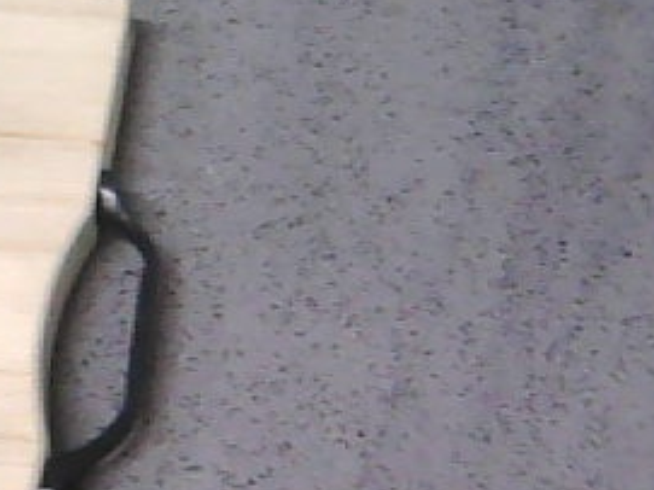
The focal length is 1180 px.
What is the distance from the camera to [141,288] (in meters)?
0.34

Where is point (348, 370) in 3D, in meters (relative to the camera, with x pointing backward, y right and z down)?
(-0.339, 0.006, 0.036)

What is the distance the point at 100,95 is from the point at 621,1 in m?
0.20

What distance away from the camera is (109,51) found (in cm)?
39.2

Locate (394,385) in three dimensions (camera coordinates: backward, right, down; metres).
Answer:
(-0.337, 0.019, 0.040)

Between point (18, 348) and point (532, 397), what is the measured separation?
143 mm

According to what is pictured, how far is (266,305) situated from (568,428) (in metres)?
0.10

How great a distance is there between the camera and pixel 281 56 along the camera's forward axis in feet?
1.38

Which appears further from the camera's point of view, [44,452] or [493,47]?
[493,47]

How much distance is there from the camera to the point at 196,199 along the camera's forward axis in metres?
0.38

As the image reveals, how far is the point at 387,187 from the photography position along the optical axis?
0.39 metres

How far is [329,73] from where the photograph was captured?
417 millimetres

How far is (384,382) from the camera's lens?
337 millimetres

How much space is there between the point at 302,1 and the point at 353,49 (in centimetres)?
3.1

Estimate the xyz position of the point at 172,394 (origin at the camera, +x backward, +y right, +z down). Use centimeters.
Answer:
(-33.1, -4.3, 4.2)

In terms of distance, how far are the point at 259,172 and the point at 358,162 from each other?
0.109 feet

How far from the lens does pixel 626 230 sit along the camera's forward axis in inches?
14.90

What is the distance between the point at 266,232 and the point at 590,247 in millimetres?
103

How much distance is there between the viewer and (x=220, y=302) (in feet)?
1.16
